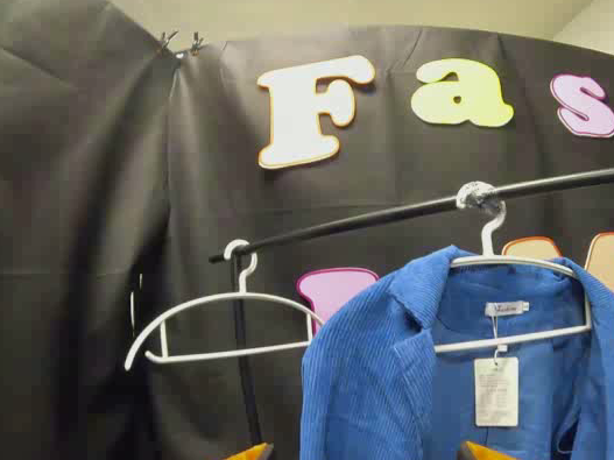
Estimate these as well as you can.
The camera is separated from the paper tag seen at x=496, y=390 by thirty-two centimetres.
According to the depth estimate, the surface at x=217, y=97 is eighty-six centimetres from the camera.
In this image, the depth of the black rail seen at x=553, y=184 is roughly thirty-two centimetres.
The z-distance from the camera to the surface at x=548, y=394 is thirty-one centimetres.
